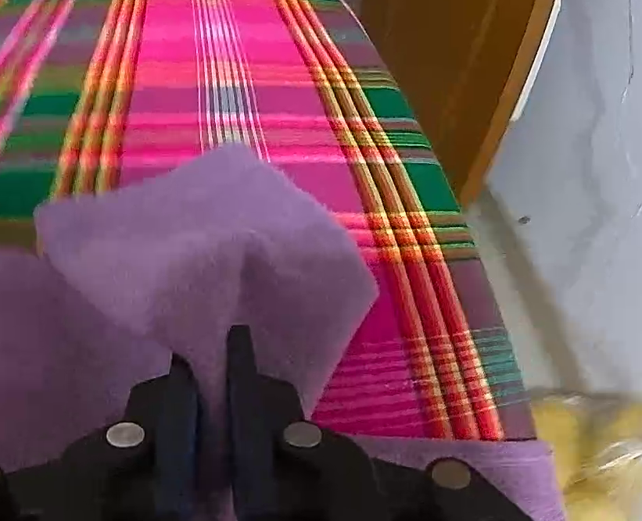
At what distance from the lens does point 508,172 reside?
122.1 centimetres

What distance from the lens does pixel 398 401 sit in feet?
0.542

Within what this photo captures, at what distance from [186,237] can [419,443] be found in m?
0.105

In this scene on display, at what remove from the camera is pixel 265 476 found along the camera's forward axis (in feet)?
0.249

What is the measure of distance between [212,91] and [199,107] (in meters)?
0.020

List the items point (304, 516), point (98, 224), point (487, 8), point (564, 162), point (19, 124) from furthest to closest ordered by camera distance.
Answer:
point (564, 162) > point (487, 8) > point (19, 124) > point (98, 224) > point (304, 516)

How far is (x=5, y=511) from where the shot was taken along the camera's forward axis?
5.7 cm

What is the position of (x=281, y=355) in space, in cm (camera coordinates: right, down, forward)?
(-1.1, 2.8, 13.9)

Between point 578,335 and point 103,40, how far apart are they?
3.495 ft

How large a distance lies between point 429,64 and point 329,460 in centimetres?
118.8

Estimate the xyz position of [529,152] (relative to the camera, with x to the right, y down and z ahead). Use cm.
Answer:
(54.4, -25.6, 112.9)

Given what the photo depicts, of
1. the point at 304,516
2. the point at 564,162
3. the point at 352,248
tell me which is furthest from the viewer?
the point at 564,162

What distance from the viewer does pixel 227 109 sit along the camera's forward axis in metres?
0.257

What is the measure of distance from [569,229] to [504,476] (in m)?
1.016

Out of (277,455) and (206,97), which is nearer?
(277,455)

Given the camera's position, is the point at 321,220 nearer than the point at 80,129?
Yes

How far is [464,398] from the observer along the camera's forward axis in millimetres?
171

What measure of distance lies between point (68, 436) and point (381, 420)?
0.331 feet

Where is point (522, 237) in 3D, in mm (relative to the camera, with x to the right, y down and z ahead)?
(535, -49, 1185)

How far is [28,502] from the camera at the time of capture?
0.061 m

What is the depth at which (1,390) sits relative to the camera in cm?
12.0

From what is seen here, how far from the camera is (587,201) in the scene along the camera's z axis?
94.5cm

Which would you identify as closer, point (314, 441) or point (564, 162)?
point (314, 441)
